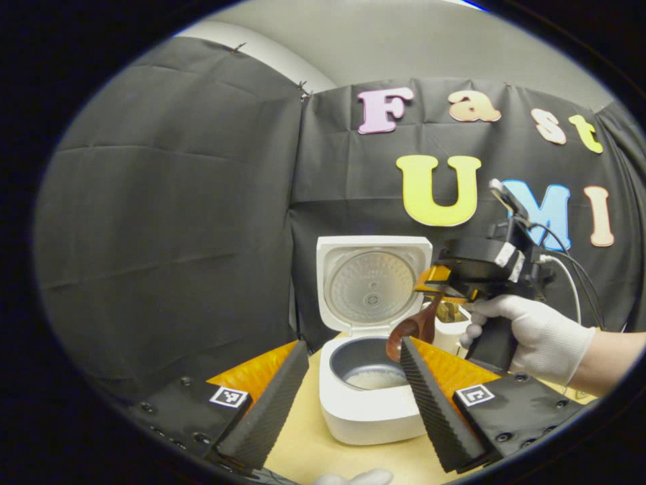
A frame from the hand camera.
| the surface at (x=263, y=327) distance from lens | 0.91 m |
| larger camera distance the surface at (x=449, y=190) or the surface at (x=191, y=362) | The surface at (x=449, y=190) |
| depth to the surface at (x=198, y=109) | 0.58 m |
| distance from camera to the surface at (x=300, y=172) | 1.08 m |
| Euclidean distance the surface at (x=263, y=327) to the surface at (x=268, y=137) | 1.02 m |
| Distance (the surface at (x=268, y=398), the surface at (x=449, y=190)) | 0.95 m |
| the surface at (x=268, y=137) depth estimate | 0.91 m |
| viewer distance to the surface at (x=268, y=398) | 0.07 m |
